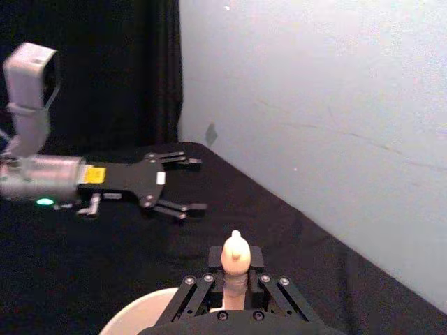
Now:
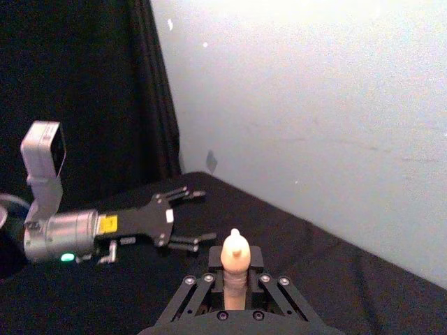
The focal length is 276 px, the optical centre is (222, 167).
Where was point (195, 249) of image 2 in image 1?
[182, 217]
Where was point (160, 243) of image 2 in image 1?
[147, 205]
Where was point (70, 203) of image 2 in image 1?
[58, 150]
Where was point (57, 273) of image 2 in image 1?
[34, 217]
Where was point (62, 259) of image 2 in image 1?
[38, 203]
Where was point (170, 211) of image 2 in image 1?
[162, 173]
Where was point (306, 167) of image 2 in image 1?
[309, 155]
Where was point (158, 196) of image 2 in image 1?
[151, 155]
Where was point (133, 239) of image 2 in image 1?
[119, 195]
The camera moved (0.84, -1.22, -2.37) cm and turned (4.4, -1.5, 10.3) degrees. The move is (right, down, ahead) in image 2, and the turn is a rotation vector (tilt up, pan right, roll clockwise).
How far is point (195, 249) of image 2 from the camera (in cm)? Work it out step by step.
Same point in image 1: (182, 217)
Lens distortion: small
With the camera's turn undone = (182, 217) rotated by (-4.4, 1.5, -10.3) degrees = (200, 245)
Parallax in x = 200 - 195 = 5 px, too small to triangulate
Depth ≈ 33.2 cm
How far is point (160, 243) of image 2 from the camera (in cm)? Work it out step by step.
Same point in image 1: (147, 205)
Lens distortion: small
With the camera's turn undone = (147, 205) rotated by (-4.4, 1.5, -10.3) degrees = (164, 239)
Parallax in x = 164 - 160 = 4 px, too small to triangulate
Depth ≈ 33.0 cm
